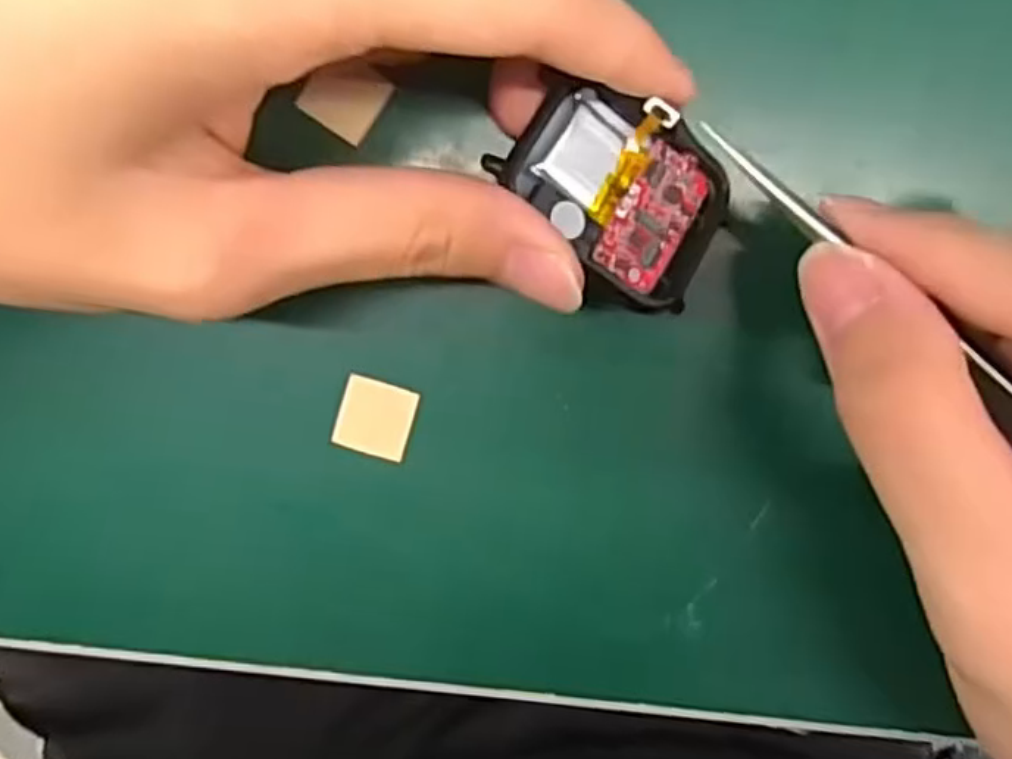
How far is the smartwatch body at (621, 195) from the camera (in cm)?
17.8
